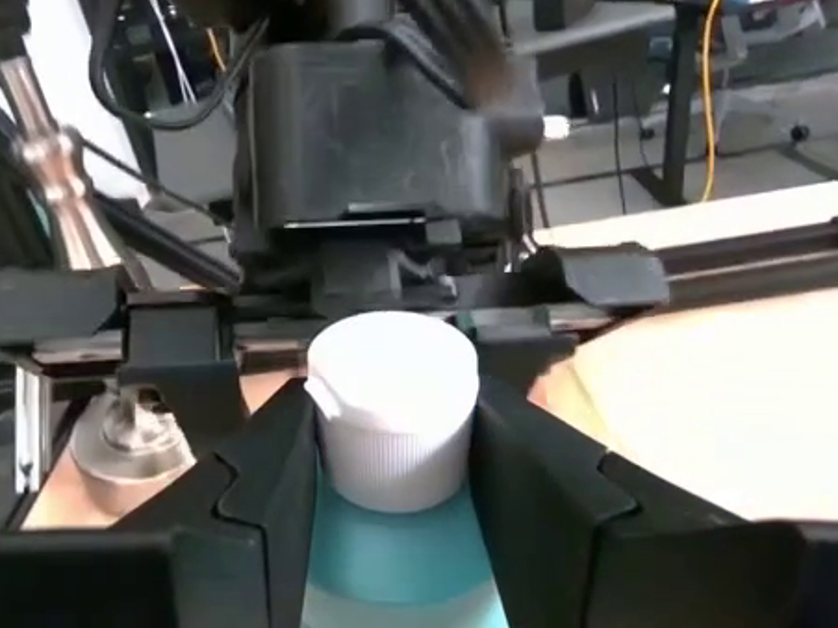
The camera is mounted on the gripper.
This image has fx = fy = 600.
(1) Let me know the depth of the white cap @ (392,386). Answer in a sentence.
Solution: In camera coordinates, the white cap @ (392,386) has a depth of 9.0 cm.
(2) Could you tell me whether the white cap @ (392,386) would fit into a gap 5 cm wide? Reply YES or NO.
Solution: YES
